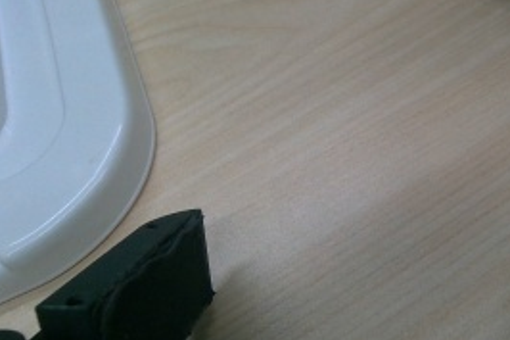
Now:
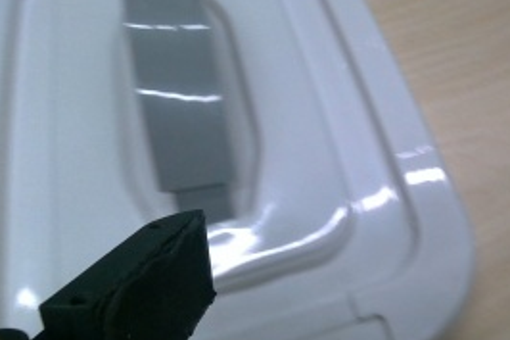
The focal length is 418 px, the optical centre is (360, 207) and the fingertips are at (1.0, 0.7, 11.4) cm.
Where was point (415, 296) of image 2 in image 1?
[39, 189]
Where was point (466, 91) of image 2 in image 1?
out of view
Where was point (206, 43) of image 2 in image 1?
out of view
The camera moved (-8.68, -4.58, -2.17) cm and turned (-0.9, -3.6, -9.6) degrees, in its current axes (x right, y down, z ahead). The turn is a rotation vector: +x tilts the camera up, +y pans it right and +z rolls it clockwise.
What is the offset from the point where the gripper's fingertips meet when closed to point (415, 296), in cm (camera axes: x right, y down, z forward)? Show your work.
Match in image 1: (39, 189)
Lens distortion: small
Corrected for the turn = (39, 189) rotated by (0.9, 3.6, 9.6) degrees = (86, 134)
Parallax in x = 86 - 415 = -329 px
Pixels from centre = 86 - 360 = -274 px
Depth = (focal length * move right - pixels from centre * move ahead) / parallax = (418 * (-8.68) - (-274) * (-2.17)) / (-329) = (-3628.24 - 594.58) / (-329) = -4222.82 / (-329) = 12.8 cm
Right of the camera = (x - centre x) * depth / focal length = (415 - 360) * 12.8 / 418 = 1.7 cm
Down from the camera = (y - centre y) * depth / focal length = (296 - 207) * 12.8 / 418 = 2.7 cm
Offset = (right, down, depth) - fingertips = (1.7, 2.7, 12.8) - (1.0, 0.7, 11.4) = (0.7, 2.0, 1.4) cm
Between the fingers? no
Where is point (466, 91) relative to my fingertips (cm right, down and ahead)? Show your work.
Match in image 1: out of view, so can't triangulate
Depth by eye ~ 17.8 cm
Right of the camera = (x - centre x) * depth / focal length = (466 - 360) * 17.8 / 418 = 4.5 cm
Down from the camera = (y - centre y) * depth / focal length = (91 - 207) * 17.8 / 418 = -4.9 cm
Offset = (right, down, depth) - fingertips = (4.5, -4.9, 17.8) - (1.0, 0.7, 11.4) = (3.5, -5.6, 6.4) cm
Between the fingers? no
